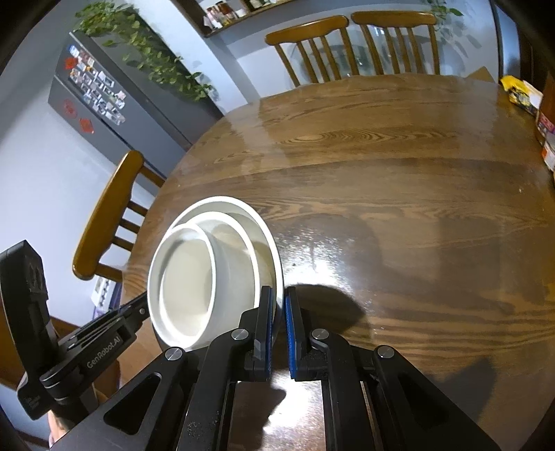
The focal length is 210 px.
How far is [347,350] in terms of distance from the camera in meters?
0.067

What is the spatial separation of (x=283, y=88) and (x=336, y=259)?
4.584 feet

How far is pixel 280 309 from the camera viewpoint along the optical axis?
0.114 m

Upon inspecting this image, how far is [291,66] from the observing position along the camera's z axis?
2.774ft

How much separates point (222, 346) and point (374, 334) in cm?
17.0

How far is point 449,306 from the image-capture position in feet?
0.502

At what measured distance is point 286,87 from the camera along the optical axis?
1.171 meters

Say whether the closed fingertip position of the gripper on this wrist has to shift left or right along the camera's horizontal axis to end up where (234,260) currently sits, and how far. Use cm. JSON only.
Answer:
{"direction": "left", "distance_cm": 2.6}

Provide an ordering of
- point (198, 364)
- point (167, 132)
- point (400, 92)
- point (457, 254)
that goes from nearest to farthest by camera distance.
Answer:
point (198, 364) < point (457, 254) < point (400, 92) < point (167, 132)

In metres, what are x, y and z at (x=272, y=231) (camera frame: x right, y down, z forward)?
(-0.004, -0.009, 0.294)

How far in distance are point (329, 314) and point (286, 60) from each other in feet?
3.797

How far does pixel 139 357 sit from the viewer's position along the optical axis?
0.301m

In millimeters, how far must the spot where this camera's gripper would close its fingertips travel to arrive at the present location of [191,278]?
71

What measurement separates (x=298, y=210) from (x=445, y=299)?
21.7 centimetres

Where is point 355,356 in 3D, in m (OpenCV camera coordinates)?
(0.030, 0.045, 0.068)

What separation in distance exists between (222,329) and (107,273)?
0.543m

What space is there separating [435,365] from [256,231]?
208 millimetres

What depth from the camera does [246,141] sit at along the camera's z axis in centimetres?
44.3

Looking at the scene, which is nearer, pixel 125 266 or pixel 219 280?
pixel 219 280

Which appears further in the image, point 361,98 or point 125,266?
point 125,266

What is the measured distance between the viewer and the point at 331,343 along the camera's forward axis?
7.2 cm

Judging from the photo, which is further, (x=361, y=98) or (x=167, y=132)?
(x=167, y=132)

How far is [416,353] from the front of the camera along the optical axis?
0.150 m

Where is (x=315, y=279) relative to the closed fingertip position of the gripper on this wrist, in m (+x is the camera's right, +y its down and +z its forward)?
(0.043, 0.010, 0.106)

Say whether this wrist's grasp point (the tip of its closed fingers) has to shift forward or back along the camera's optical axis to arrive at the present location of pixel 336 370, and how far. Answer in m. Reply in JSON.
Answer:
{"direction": "back", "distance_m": 0.071}

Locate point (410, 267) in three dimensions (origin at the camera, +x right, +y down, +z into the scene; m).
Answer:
(0.142, 0.032, 0.191)

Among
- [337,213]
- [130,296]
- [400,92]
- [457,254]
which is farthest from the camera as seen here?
[130,296]
